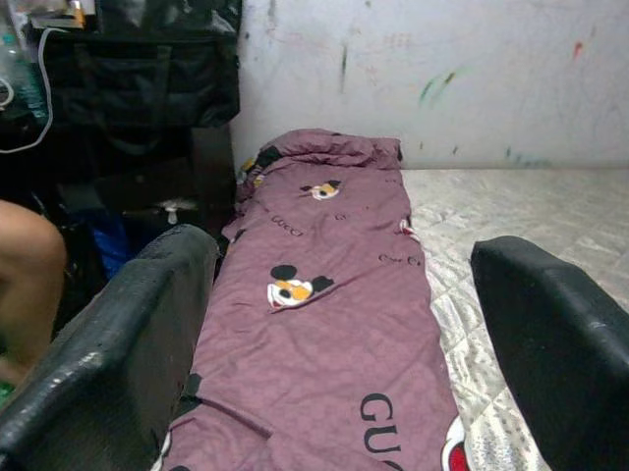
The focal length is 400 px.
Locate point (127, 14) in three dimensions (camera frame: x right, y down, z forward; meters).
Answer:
(-0.579, -0.672, 1.231)

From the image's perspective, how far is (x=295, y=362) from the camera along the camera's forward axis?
61.7 centimetres

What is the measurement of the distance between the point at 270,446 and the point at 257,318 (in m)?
0.306

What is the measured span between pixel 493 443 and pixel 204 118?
92.1cm

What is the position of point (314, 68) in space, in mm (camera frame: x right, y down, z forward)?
(1, -546, 1332)

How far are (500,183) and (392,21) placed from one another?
62.5 cm

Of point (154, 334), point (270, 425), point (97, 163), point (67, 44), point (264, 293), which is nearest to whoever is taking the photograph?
point (154, 334)

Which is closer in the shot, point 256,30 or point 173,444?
point 173,444

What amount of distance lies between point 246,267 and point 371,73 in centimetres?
83.5

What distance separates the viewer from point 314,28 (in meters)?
1.281

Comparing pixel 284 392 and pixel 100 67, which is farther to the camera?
pixel 100 67

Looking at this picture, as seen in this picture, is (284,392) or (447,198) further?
(447,198)

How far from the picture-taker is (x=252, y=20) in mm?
1277

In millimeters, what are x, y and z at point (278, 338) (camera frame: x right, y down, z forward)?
(-60, 178, 667)

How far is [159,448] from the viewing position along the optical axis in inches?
2.74

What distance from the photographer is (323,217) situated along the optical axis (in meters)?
1.051

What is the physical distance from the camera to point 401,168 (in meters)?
1.454

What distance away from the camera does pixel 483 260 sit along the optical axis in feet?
0.319

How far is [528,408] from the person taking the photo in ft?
0.260

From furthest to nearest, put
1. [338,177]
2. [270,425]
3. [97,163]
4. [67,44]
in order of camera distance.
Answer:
[338,177]
[97,163]
[67,44]
[270,425]

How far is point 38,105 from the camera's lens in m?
1.121

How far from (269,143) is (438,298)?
34.06 inches

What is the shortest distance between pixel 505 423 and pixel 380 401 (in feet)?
0.558
